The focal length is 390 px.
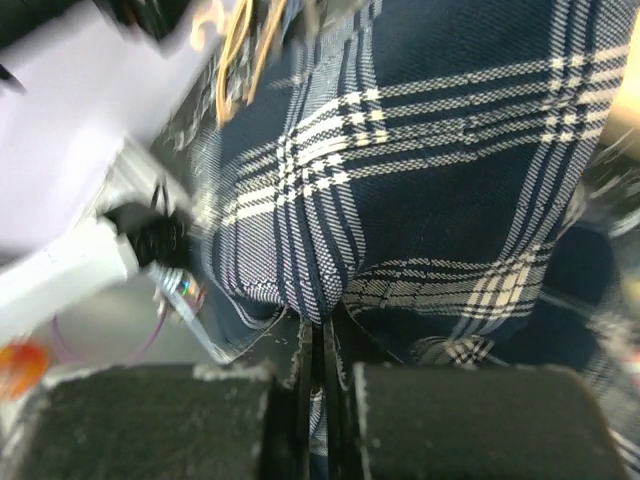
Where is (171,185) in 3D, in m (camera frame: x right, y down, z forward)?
(-0.252, -0.097, 0.644)

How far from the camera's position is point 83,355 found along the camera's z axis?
0.663 meters

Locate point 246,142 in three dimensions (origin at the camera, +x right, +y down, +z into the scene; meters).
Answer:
(-0.025, -0.033, 0.127)

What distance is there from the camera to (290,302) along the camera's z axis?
0.350ft

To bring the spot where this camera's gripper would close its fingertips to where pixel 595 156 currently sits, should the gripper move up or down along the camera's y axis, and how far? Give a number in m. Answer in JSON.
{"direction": "up", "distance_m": 0.106}

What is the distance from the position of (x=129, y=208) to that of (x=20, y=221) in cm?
35.7

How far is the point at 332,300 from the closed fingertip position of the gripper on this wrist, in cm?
4.6

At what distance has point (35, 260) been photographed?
400 mm

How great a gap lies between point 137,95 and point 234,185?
2.226ft

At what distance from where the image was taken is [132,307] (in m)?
0.630

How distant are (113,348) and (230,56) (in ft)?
1.691

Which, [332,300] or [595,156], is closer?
[332,300]

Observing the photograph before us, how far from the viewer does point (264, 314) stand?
0.119 metres

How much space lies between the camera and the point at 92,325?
0.667 metres

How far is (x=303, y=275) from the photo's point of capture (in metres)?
0.103

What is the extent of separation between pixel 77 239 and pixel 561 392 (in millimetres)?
488

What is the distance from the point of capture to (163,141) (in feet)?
2.237

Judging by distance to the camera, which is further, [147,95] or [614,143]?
[147,95]

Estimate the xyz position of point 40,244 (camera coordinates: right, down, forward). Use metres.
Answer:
(-0.528, 0.000, 0.722)

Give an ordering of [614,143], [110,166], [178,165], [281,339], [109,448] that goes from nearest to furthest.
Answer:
[109,448]
[281,339]
[614,143]
[178,165]
[110,166]

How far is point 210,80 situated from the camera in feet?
2.140

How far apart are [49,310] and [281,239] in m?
0.405

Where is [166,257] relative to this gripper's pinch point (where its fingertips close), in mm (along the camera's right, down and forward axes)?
(-191, -3, 330)

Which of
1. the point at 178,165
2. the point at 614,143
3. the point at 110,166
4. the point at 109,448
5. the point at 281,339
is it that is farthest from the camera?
the point at 110,166

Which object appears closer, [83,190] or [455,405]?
[455,405]

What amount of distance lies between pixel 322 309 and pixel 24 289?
0.400 metres

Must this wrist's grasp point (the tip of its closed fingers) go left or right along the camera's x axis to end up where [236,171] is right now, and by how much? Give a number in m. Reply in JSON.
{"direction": "left", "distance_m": 0.026}
